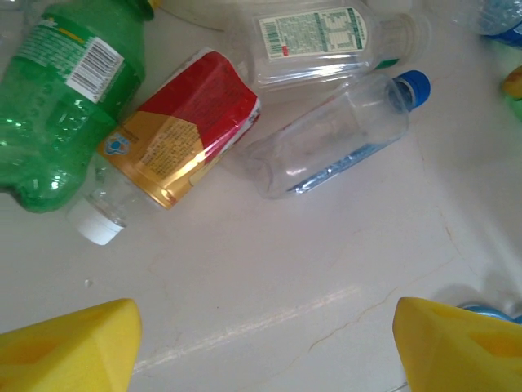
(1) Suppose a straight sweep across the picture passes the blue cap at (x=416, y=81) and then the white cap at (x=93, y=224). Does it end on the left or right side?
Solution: Left.
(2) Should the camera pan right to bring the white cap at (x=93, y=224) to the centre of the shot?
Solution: No.
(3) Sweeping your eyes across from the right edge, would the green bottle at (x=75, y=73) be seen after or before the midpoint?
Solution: After.
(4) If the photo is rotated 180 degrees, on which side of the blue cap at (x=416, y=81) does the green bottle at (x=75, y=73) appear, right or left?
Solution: Right.
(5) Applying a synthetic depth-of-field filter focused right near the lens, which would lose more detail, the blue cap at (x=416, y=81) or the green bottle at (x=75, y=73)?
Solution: The blue cap.
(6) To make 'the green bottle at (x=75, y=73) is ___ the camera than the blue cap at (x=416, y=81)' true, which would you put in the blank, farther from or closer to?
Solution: Closer to.
